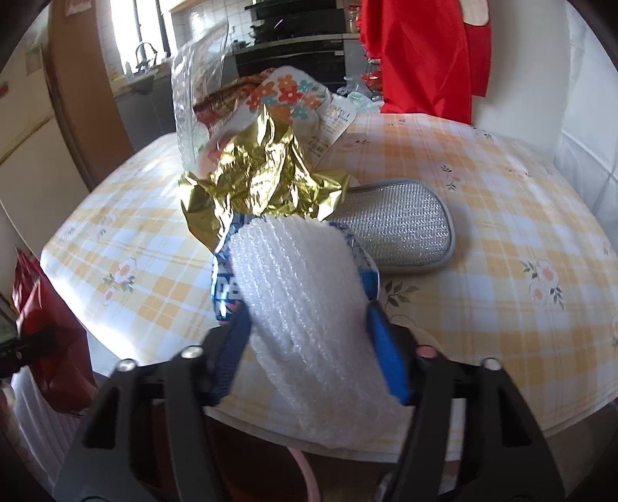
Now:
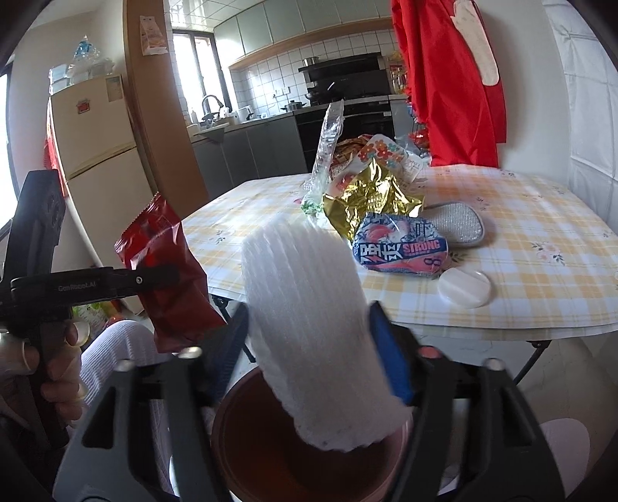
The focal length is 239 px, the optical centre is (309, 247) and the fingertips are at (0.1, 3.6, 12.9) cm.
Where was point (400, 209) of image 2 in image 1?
[303, 197]
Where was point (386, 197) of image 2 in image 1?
[278, 176]
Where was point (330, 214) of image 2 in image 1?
[190, 209]
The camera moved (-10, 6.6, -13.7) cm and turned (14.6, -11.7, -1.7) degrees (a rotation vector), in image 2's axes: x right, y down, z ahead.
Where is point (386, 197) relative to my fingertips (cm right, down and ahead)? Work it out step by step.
In image 1: (278, 176)
Lens distortion: too large to triangulate
Depth by eye: about 34.4 cm
Right of the camera: about 11.6 cm
Down from the camera: about -7.6 cm
From the fingertips = (right, down, depth) - fingertips = (11.6, -7.6, 34.4) - (0.1, 3.6, 12.9) = (11.5, -11.2, 21.5) cm
Between the fingers? no
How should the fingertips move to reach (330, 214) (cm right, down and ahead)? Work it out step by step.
In image 1: (190, 209)
Lens distortion: too large to triangulate
Depth by eye: about 36.1 cm
Right of the camera = (x - centre x) * depth / focal length = (330 - 309) * 36.1 / 239 = 3.2 cm
Down from the camera = (y - centre y) * depth / focal length = (214 - 247) * 36.1 / 239 = -5.0 cm
From the fingertips = (right, down, depth) - fingertips = (3.2, -5.0, 36.1) - (0.1, 3.6, 12.9) = (3.1, -8.6, 23.2) cm
Between the fingers? no
